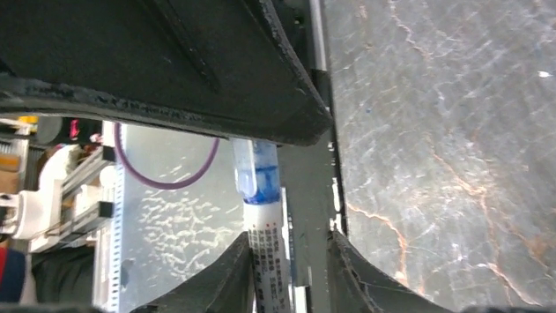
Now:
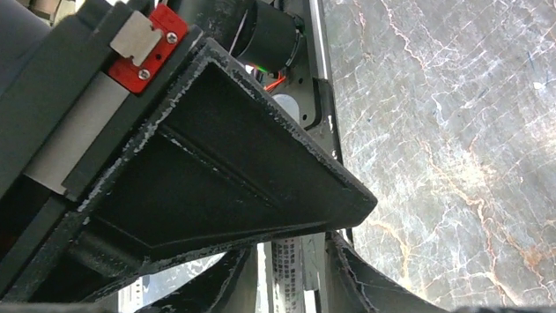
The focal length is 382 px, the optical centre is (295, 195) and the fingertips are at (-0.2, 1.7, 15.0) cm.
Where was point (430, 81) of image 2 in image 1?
[433, 71]
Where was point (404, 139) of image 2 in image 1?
[404, 130]
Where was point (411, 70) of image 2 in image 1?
[413, 61]
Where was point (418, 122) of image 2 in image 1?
[420, 112]
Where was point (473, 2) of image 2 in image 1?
out of view
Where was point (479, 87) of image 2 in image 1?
[484, 77]
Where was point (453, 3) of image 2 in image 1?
out of view
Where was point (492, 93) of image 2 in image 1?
[497, 83]
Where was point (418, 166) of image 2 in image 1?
[419, 156]
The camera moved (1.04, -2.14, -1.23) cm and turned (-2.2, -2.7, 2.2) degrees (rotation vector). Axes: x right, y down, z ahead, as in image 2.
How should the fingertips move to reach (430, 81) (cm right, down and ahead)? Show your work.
In image 1: (433, 71)
Lens distortion: small
With the camera's turn undone = (433, 71) rotated by (2.2, 2.7, -2.2) degrees = (450, 46)
Shift in y = 46 - 81 = -35 px
Pixels from centre = 46 - 195 = -149 px
Depth = (focal length * move down - pixels from centre * move ahead) / shift = (382 * (-2.14) - (-149) * (-1.23)) / (-35) = (-817.48 - 183.27) / (-35) = -1000.75 / (-35) = 28.6 cm
Right of the camera = (x - centre x) * depth / focal length = (430 - 295) * 28.6 / 382 = 10.1 cm
Down from the camera = (y - centre y) * depth / focal length = (81 - 195) * 28.6 / 382 = -8.5 cm
From the fingertips = (right, down, depth) - fingertips = (10.1, -8.5, 28.6) - (-0.2, 1.7, 15.0) = (10.3, -10.2, 13.6) cm
Is that point where the fingertips would close? no
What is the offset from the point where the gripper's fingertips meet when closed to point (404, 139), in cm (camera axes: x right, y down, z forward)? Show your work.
In image 1: (404, 130)
Lens distortion: small
With the camera's turn undone = (404, 130) rotated by (2.2, 2.7, -2.2) degrees = (422, 109)
Shift in y = 109 - 139 = -30 px
Pixels from centre = 109 - 195 = -86 px
Depth = (focal length * move down - pixels from centre * move ahead) / shift = (382 * (-2.14) - (-86) * (-1.23)) / (-30) = (-817.48 - 105.78) / (-30) = -923.26 / (-30) = 30.8 cm
Right of the camera = (x - centre x) * depth / focal length = (404 - 295) * 30.8 / 382 = 8.8 cm
Down from the camera = (y - centre y) * depth / focal length = (139 - 195) * 30.8 / 382 = -4.5 cm
From the fingertips = (right, down, depth) - fingertips = (8.8, -4.5, 30.8) - (-0.2, 1.7, 15.0) = (9.0, -6.2, 15.8) cm
Is that point where the fingertips would close? no
